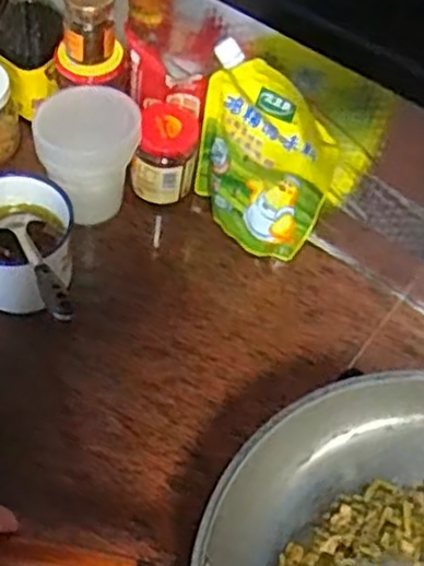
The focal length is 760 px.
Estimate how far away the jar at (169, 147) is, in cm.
79.5
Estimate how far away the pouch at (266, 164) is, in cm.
73.7
